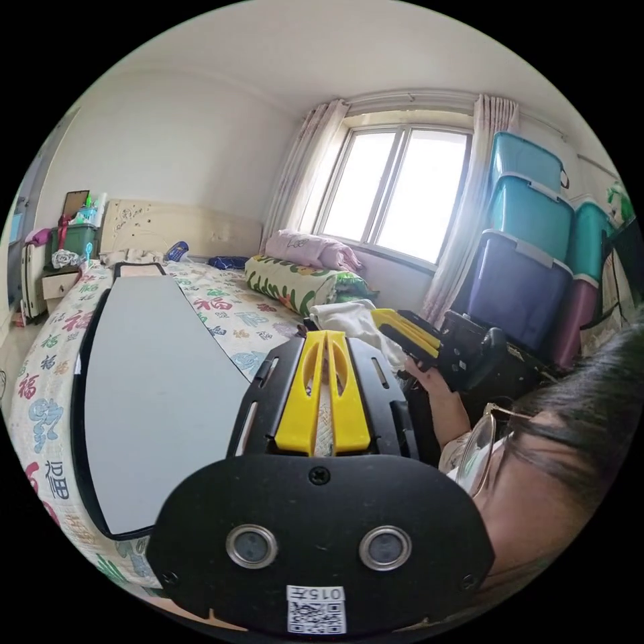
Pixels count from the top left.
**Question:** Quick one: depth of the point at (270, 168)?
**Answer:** 213.3 cm

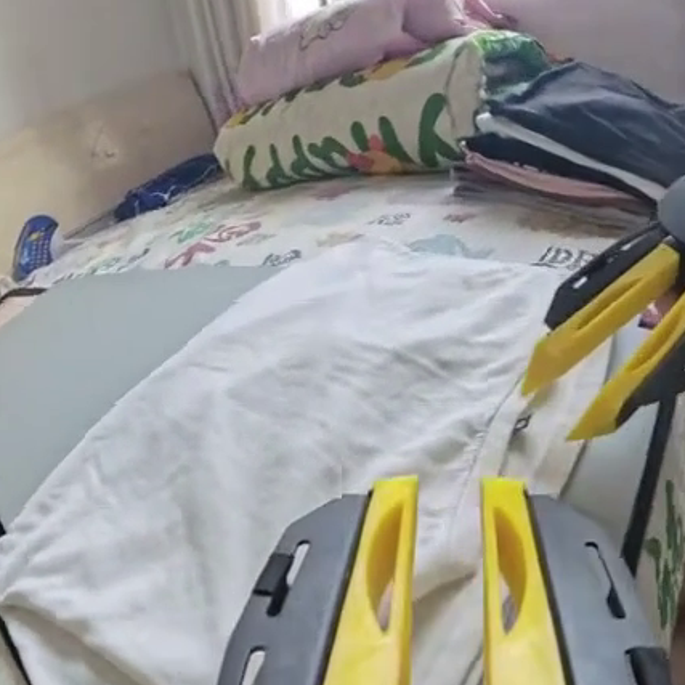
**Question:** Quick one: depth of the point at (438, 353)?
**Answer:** 35.6 cm

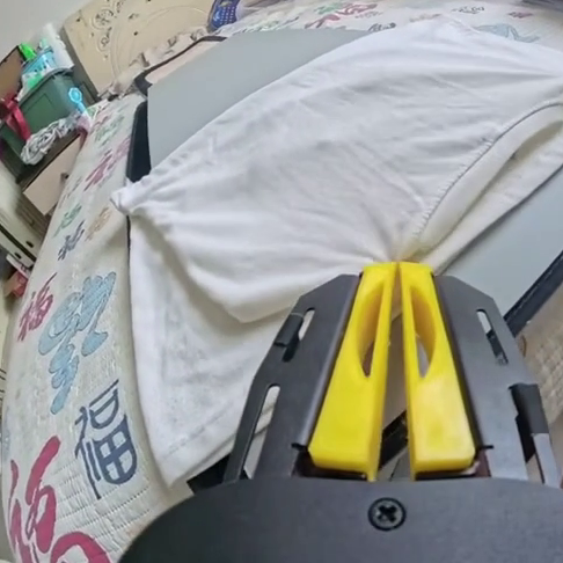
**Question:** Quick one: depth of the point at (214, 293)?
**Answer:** 25.6 cm

